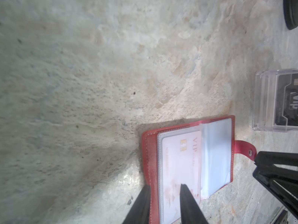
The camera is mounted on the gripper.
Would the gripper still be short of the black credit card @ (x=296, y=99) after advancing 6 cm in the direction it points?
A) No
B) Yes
B) Yes
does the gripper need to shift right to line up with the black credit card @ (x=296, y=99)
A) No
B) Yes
B) Yes
